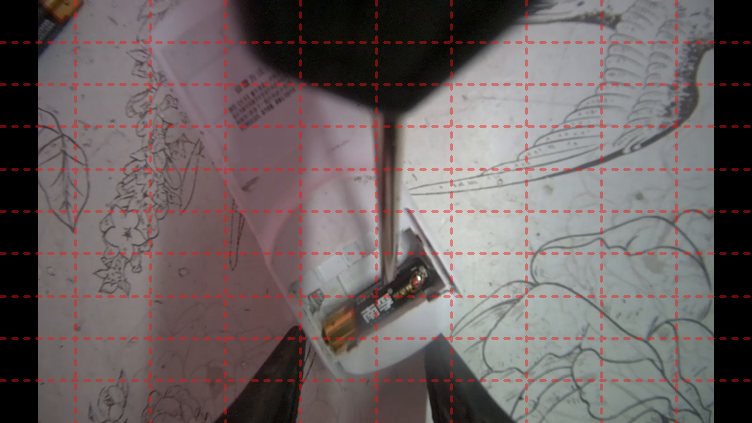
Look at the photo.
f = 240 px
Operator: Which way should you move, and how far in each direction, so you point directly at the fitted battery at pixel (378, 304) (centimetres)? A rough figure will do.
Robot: 1 to the right / 2 up
